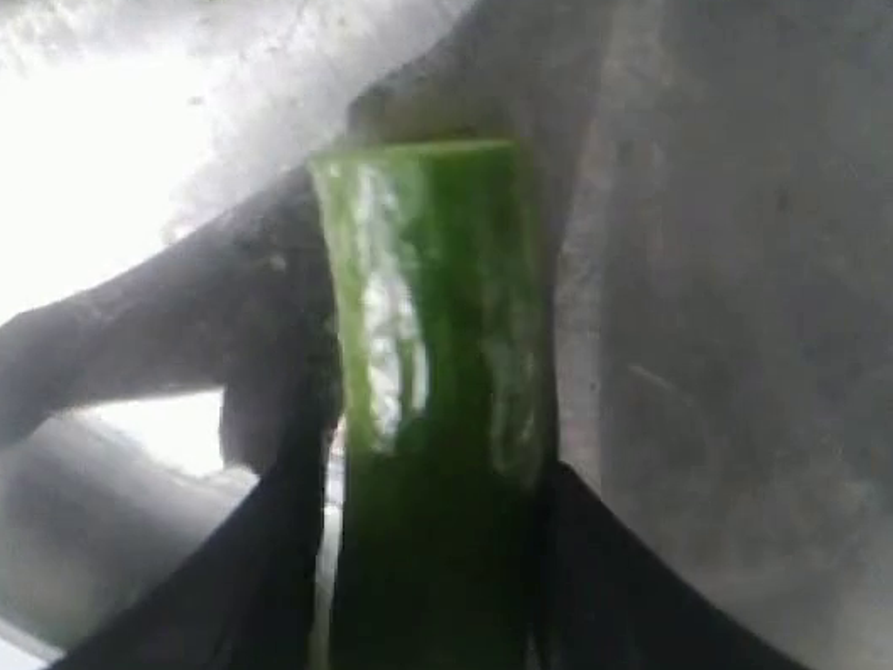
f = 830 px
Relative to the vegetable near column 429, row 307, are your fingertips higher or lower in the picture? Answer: In the picture, the fingertips appear lower than the vegetable near column 429, row 307.
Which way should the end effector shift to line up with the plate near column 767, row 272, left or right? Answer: Should be right.
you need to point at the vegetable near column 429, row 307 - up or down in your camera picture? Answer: Up, in the camera frame.
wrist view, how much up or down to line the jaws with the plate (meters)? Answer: Go 0.036m up.
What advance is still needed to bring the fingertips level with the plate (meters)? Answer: Looks like 0.006m.
